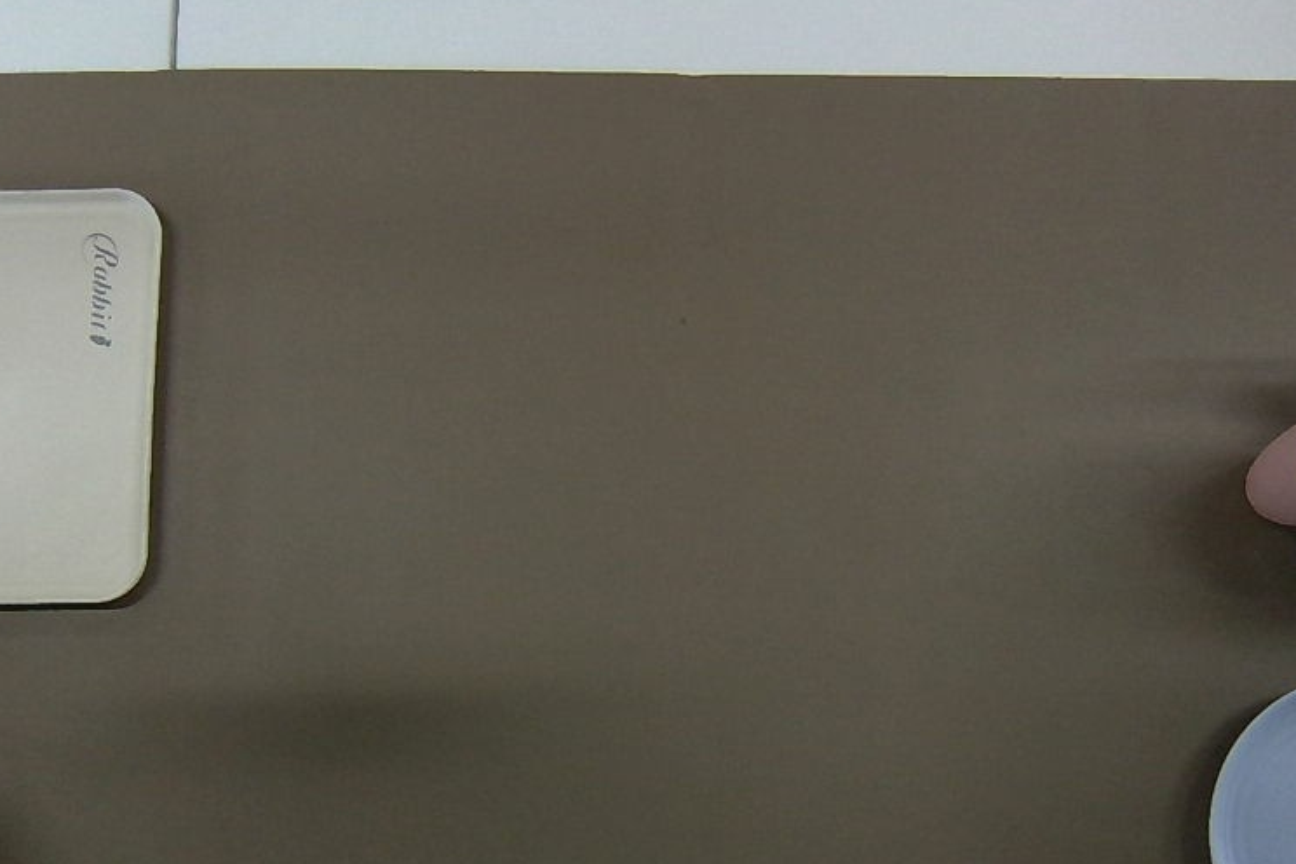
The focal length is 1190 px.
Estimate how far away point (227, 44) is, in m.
0.910
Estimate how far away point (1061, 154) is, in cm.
89.4
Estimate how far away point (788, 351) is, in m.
0.880
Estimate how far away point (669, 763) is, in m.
0.843
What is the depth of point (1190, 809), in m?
0.839
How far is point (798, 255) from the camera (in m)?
0.888
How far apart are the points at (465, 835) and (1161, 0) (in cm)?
81.4
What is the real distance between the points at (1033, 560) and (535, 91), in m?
0.506
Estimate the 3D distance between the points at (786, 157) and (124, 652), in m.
0.602
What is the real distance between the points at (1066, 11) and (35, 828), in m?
0.969
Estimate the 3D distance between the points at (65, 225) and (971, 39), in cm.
69.4
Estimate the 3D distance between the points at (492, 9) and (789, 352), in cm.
35.1
